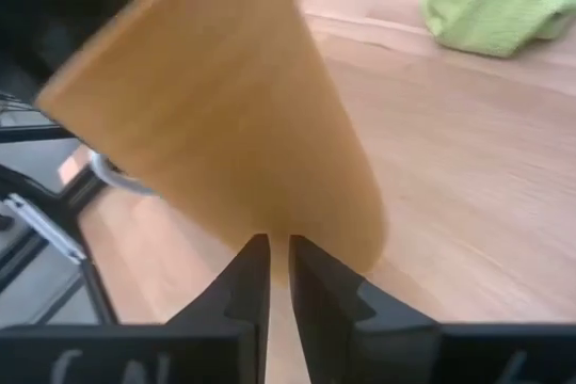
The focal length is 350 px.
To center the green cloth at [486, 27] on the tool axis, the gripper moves 24.9 cm right and 9.2 cm up.
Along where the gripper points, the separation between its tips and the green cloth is 33.2 cm.
